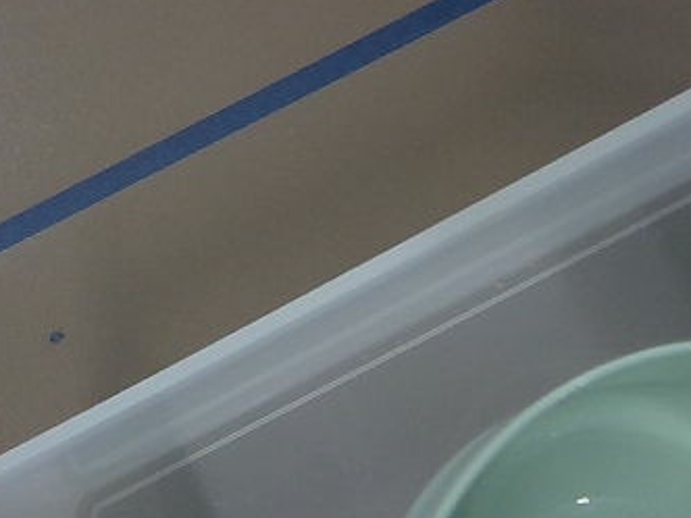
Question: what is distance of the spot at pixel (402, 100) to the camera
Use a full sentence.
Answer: The range from the camera to the spot at pixel (402, 100) is 33.7 centimetres.

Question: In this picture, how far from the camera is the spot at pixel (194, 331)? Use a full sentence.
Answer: The estimated depth of the spot at pixel (194, 331) from the camera is 34.0 centimetres.

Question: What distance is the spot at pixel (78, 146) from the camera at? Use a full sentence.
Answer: Seen from the camera, the spot at pixel (78, 146) lies at a depth of 35.4 centimetres.

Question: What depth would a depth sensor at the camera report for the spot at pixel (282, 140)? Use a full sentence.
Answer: The z-distance from the camera to the spot at pixel (282, 140) is 34.2 centimetres.

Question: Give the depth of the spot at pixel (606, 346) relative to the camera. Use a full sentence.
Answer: Looking through the camera, the spot at pixel (606, 346) is about 31.6 centimetres away.

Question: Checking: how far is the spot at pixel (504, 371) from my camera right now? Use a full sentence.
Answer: Looking through the camera, the spot at pixel (504, 371) is about 32.0 centimetres away.

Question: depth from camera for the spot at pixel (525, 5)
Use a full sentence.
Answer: From the viewpoint of this photo, the spot at pixel (525, 5) is 33.3 centimetres away.

